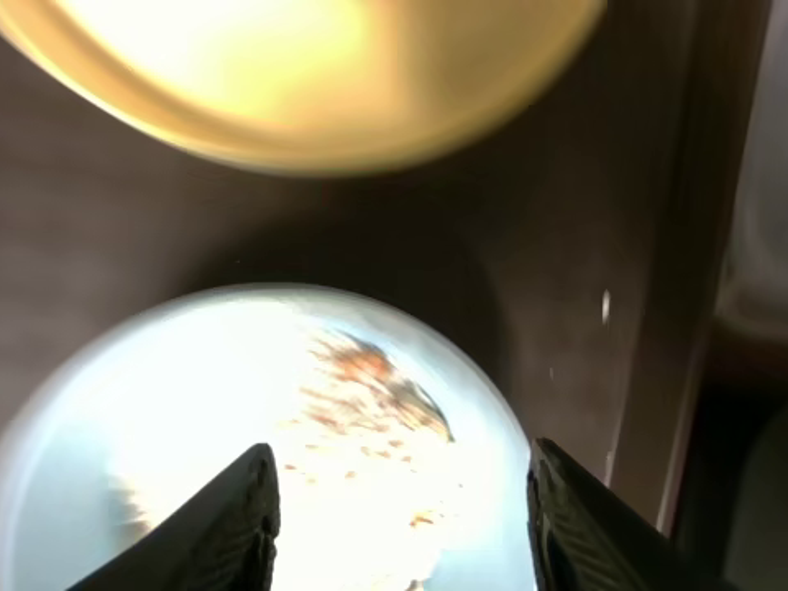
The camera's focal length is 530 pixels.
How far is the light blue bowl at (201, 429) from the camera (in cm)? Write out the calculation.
Physical span ≈ 15.5 cm
Edge pixels: (4, 438), (526, 438)
Span in pixels = 526 − 4 = 522 px
Depth = focal length × physical span ÷ span in pixels = 530 × 15.5 ÷ 522 = 15.7 cm
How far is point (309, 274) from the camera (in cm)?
16.1
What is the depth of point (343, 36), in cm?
15.4
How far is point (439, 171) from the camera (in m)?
0.17
